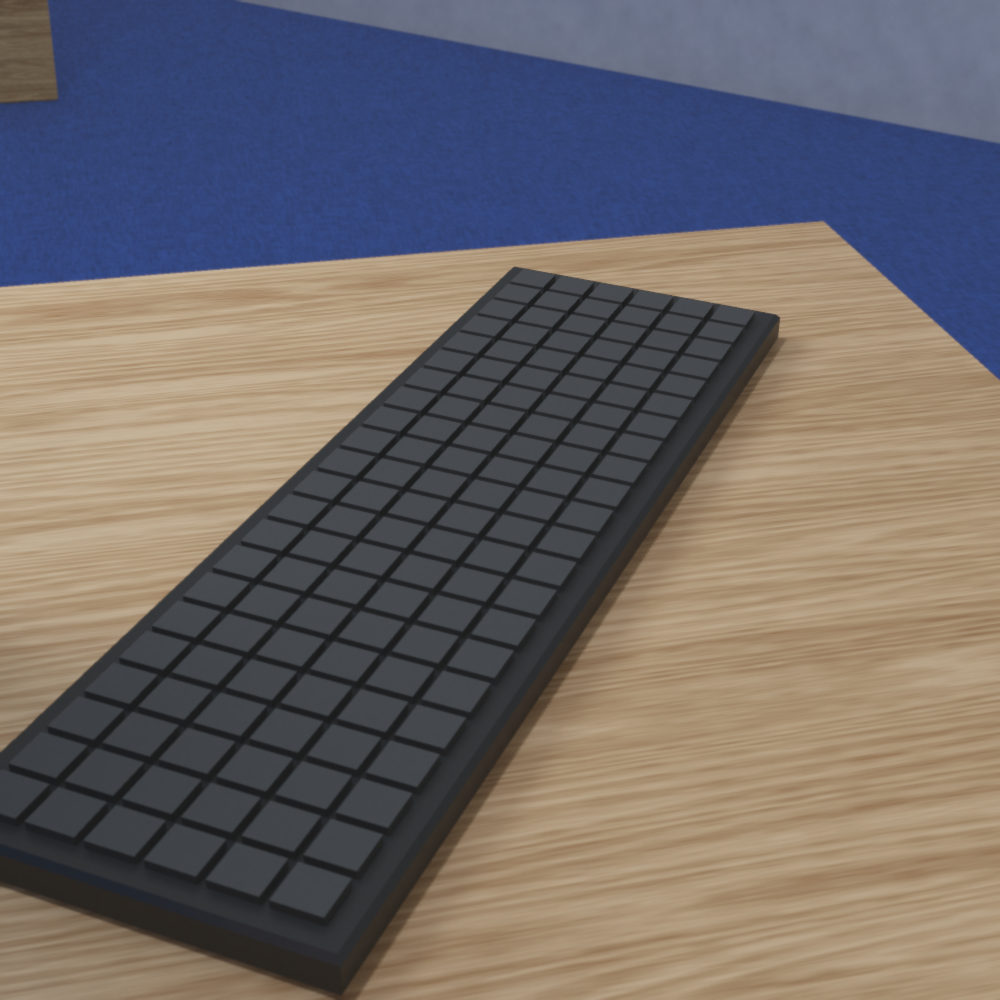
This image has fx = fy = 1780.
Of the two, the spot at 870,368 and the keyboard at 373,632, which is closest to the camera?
the keyboard at 373,632
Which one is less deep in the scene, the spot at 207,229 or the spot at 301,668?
the spot at 301,668
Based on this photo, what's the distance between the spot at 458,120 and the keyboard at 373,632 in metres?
roughly 2.81 meters
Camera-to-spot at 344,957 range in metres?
roughly 0.45 meters
